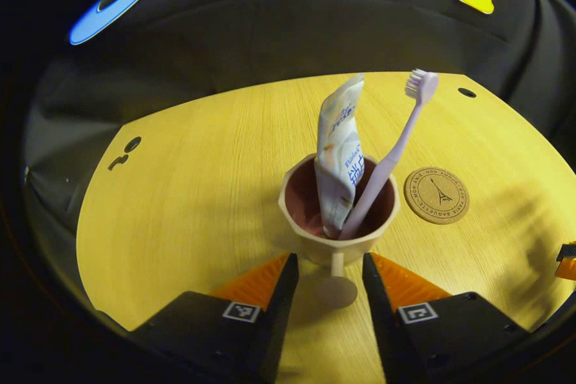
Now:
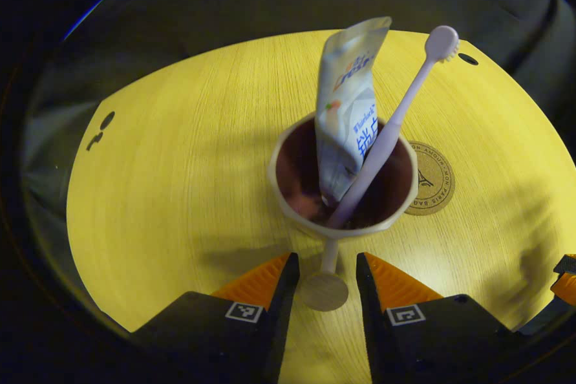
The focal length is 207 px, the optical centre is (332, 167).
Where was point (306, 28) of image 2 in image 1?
[326, 71]
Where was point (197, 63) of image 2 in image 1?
[226, 97]
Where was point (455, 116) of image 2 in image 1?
[461, 144]
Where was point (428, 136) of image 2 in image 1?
[441, 162]
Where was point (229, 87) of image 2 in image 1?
[263, 122]
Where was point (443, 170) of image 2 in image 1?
[458, 187]
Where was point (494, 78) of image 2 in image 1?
[491, 108]
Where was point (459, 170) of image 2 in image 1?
[471, 187]
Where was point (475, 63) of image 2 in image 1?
[473, 95]
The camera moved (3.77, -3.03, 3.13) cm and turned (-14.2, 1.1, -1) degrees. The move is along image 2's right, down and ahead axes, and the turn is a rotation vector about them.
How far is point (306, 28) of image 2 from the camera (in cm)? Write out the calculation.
Match in image 1: (326, 71)
Lens distortion: too large to triangulate
Depth by eye ≈ 33.9 cm
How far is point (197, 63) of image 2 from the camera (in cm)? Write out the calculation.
Match in image 1: (226, 97)
Lens distortion: too large to triangulate
Depth by eye ≈ 31.0 cm
